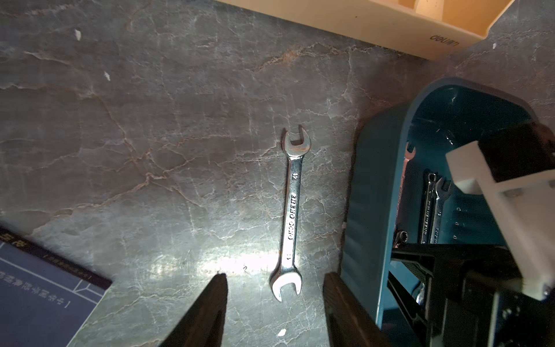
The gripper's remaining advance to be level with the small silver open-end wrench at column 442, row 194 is 12.8cm.
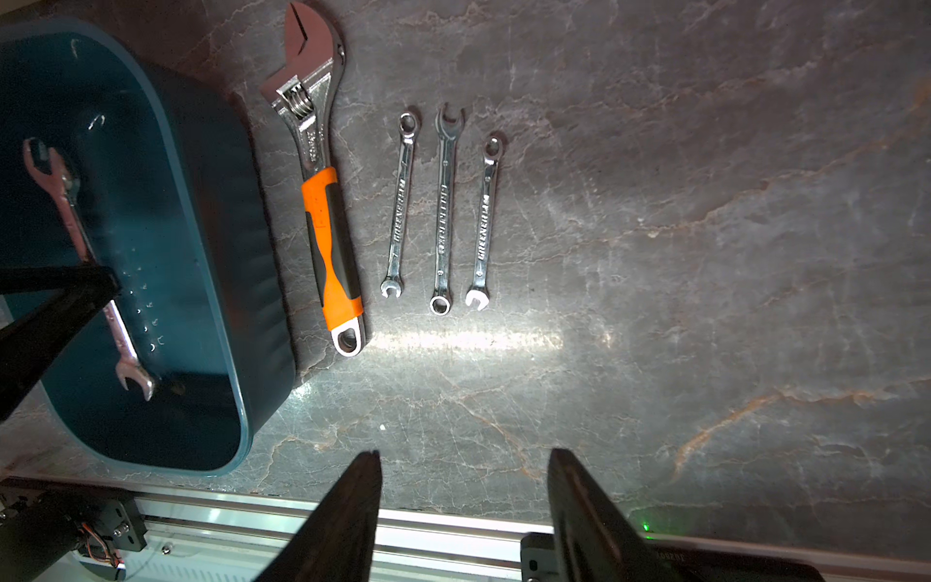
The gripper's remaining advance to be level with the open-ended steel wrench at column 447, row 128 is 14.5cm.
